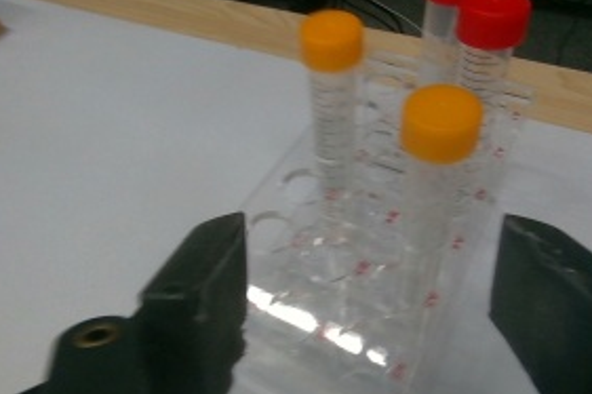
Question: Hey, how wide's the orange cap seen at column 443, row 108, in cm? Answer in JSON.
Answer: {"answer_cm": 1.9}

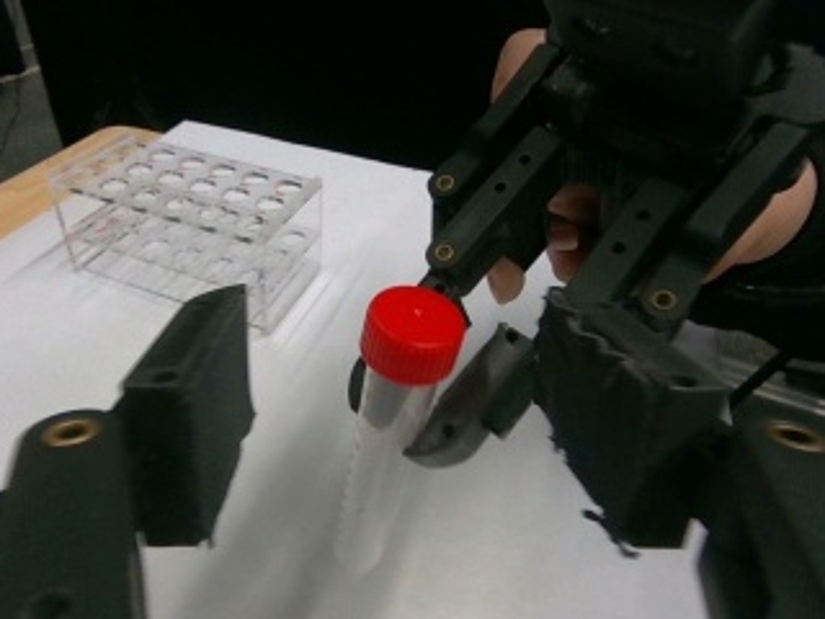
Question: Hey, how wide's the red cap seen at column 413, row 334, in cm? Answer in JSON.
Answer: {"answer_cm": 1.9}

